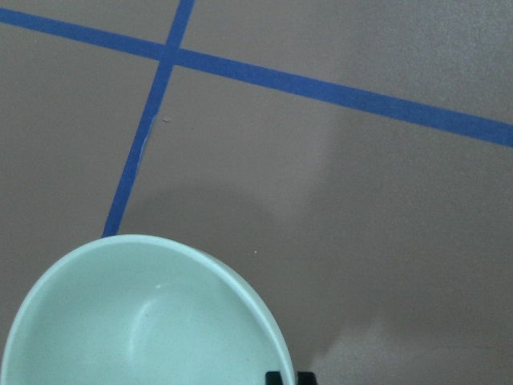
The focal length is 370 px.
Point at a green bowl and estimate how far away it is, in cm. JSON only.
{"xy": [144, 321], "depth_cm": 19.9}
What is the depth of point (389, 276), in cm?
17.6
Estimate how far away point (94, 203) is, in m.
0.226
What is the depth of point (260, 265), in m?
0.194
